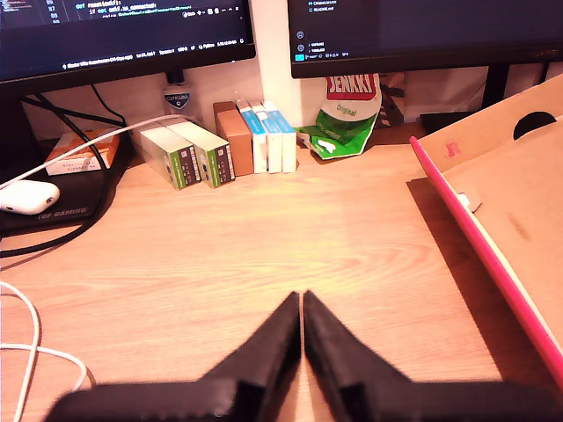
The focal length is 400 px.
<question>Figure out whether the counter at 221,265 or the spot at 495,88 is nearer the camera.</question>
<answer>counter at 221,265</answer>
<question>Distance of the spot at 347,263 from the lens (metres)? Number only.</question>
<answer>0.347</answer>
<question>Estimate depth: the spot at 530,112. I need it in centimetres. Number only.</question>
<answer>38.5</answer>
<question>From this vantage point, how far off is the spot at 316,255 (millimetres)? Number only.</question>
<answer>359</answer>
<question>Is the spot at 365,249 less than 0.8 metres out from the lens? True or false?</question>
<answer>true</answer>
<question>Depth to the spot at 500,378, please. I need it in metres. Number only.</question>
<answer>0.245</answer>
